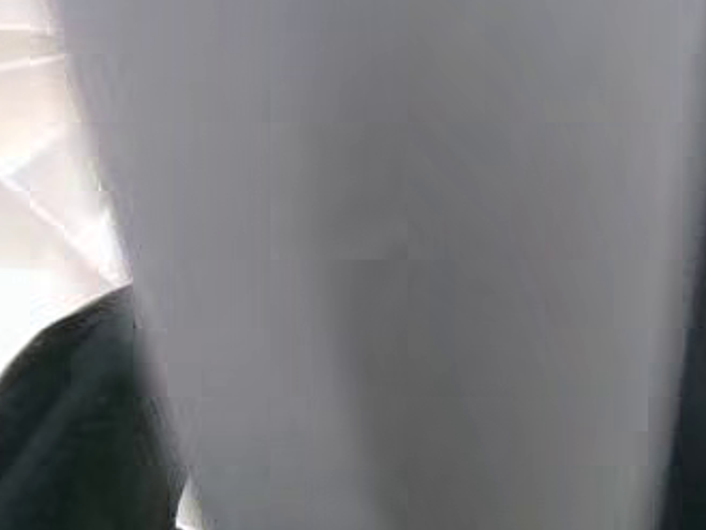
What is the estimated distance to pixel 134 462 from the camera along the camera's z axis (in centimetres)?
7.1

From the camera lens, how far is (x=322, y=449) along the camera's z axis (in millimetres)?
63

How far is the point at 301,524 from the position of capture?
0.220 ft

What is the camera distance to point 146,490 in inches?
2.83

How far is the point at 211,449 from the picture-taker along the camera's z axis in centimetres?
7.0

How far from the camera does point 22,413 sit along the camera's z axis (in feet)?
0.227
